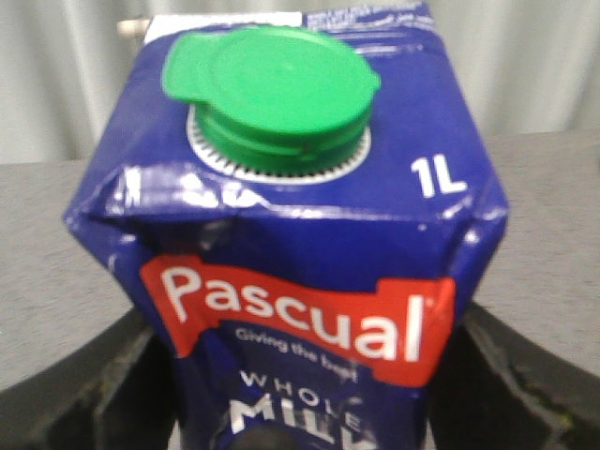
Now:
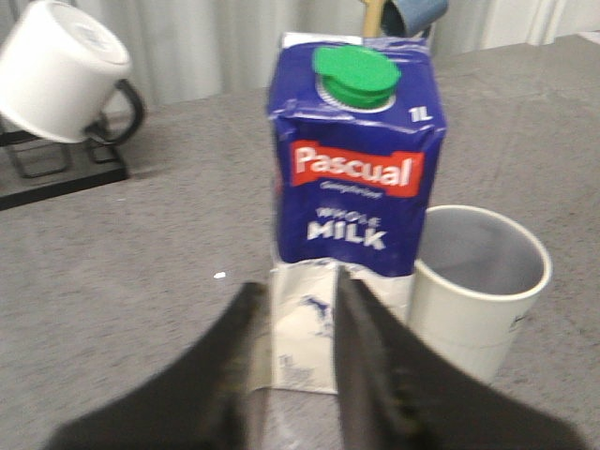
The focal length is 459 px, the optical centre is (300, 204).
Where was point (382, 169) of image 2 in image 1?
moved
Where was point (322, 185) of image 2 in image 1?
moved
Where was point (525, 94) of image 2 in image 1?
out of view
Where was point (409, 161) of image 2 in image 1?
moved
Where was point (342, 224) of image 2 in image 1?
moved
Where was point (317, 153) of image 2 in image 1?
moved
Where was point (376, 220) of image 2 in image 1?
moved
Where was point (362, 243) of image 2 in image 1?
moved
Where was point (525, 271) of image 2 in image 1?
out of view
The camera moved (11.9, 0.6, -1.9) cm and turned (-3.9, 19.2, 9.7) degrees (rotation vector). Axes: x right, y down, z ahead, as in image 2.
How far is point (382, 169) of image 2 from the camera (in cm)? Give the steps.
In image 1: it moved, so can't triangulate
Estimated depth ≈ 18.9 cm
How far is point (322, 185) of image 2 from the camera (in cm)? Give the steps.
In image 1: it moved, so can't triangulate
Estimated depth ≈ 19.8 cm
